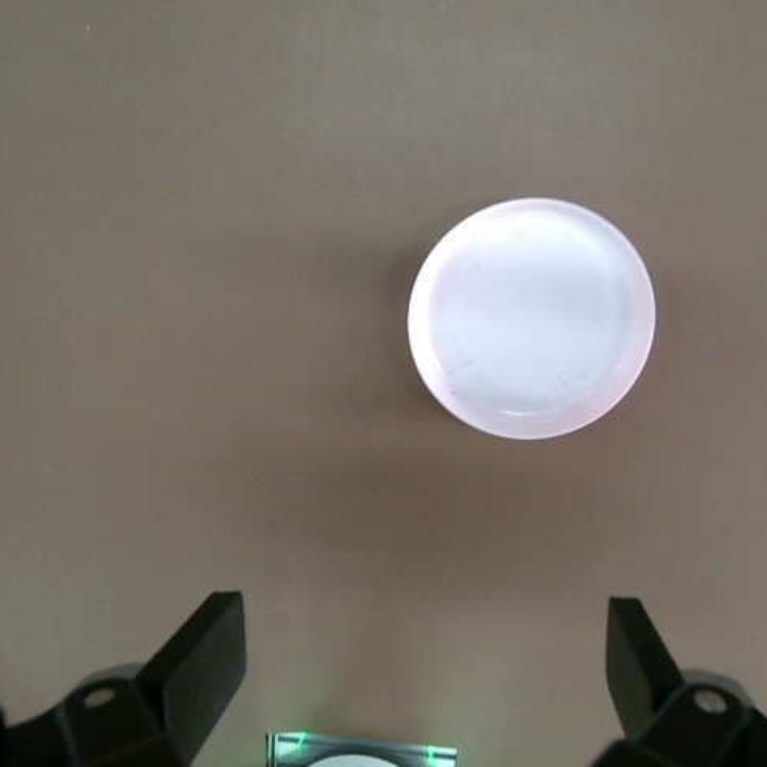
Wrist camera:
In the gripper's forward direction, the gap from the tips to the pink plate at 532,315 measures thirty-three centimetres.
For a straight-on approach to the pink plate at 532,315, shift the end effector six centimetres to the right and eight centimetres up.
